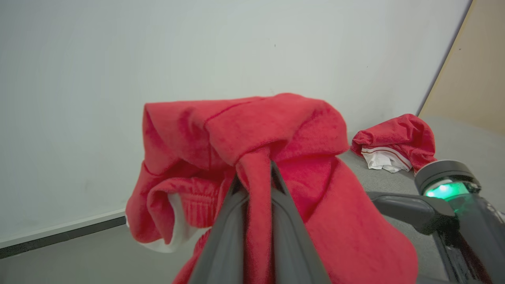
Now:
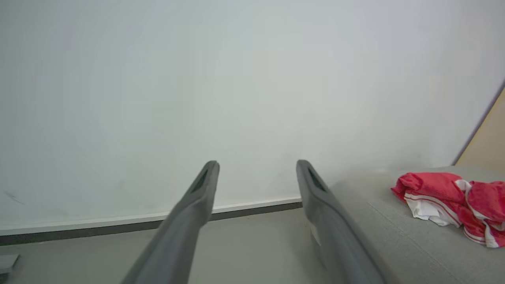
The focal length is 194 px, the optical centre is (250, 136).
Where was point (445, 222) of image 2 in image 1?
[396, 169]
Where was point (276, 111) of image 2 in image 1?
[236, 89]
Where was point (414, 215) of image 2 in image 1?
[369, 167]
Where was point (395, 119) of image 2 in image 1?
[355, 82]
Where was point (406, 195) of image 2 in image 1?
[363, 150]
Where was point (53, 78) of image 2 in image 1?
out of view
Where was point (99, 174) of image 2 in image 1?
[63, 177]
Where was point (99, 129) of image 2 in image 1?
[50, 131]
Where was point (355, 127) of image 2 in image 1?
[317, 94]
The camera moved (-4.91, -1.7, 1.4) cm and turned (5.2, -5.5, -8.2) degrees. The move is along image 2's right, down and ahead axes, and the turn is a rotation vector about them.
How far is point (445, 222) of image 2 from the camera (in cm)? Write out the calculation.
Match in image 1: (396, 169)
Lens distortion: too large to triangulate
Estimated depth ~ 40.2 cm
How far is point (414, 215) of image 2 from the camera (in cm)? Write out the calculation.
Match in image 1: (369, 167)
Lens distortion: too large to triangulate
Estimated depth ~ 42.7 cm
